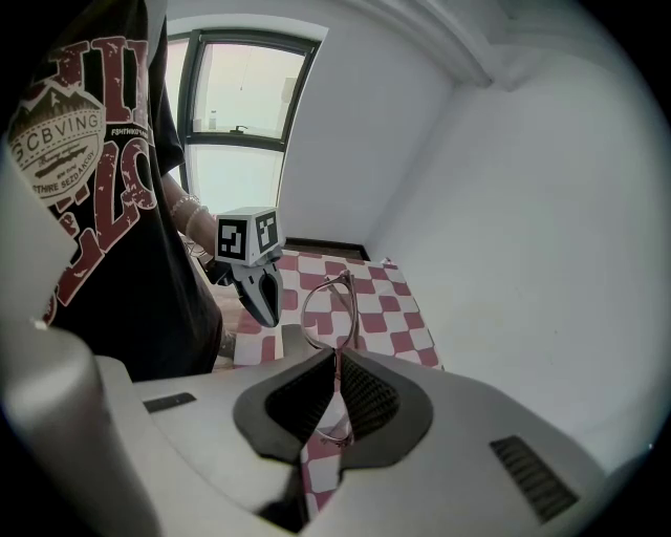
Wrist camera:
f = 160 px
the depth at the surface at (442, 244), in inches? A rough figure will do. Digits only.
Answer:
39
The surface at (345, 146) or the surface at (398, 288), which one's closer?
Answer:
surface at (398, 288)
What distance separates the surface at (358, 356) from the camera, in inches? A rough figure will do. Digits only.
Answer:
4
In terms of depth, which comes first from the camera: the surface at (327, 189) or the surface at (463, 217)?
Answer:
surface at (463, 217)
